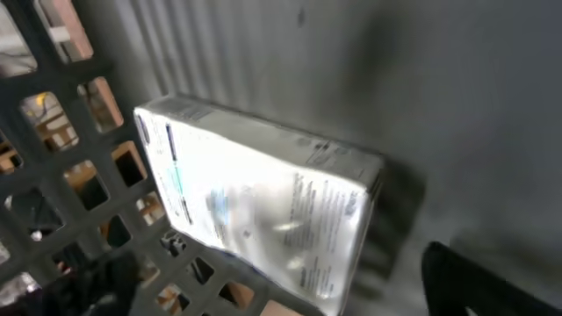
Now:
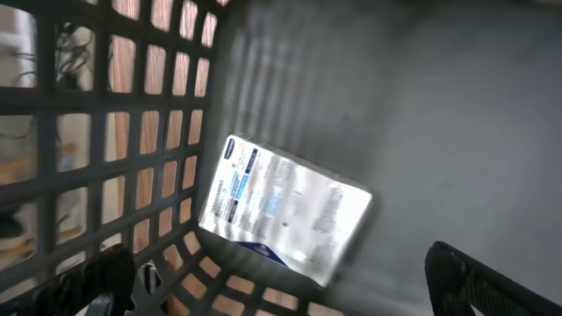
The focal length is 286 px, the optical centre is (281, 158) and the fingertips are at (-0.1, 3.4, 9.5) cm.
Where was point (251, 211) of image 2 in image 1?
[203, 213]
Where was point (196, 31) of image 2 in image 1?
out of view
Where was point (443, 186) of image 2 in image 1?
out of view
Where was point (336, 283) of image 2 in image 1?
[370, 302]
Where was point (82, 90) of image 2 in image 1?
out of view
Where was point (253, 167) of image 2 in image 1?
[177, 151]
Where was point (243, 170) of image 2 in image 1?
[171, 157]
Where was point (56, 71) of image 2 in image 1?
out of view
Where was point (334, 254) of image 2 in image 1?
[329, 279]
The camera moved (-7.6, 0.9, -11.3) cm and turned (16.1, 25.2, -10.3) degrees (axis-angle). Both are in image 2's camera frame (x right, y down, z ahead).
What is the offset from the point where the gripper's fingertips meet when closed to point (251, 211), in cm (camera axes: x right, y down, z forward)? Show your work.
In image 1: (203, 213)
Lens distortion: small
With the camera's turn undone = (203, 213) rotated by (-16.1, -25.2, 10.3) degrees = (-7, 300)
Parallax in x = -7 - 251 = -258 px
Pixels from centre = -7 - 281 = -288 px
Depth = (focal length · move right - pixels from centre · move ahead) / parallax = (286 · (-7.6) - (-288) · (-11.3)) / (-258) = (-2173.6 - 3254.4) / (-258) = -5428 / (-258) = 21.0 cm
Right of the camera = (x - centre x) · depth / focal length = (251 - 281) · 21.0 / 286 = -2.2 cm
Down from the camera = (y - centre y) · depth / focal length = (211 - 158) · 21.0 / 286 = 3.9 cm
From the fingertips = (right, down, depth) - fingertips = (-2.2, 3.9, 21.0) - (-0.1, 3.4, 9.5) = (-2.1, 0.5, 11.5) cm
Is that point where the fingertips would close? no
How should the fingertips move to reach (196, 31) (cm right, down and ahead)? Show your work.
In image 1: out of view, so can't triangulate
Estimated depth ≈ 18.4 cm
Right of the camera = (x - centre x) · depth / focal length = (196 - 281) · 18.4 / 286 = -5.5 cm
Down from the camera = (y - centre y) · depth / focal length = (31 - 158) · 18.4 / 286 = -8.2 cm
From the fingertips = (right, down, depth) - fingertips = (-5.5, -8.2, 18.4) - (-0.1, 3.4, 9.5) = (-5.4, -11.6, 8.9) cm
Is that point where the fingertips would close? no
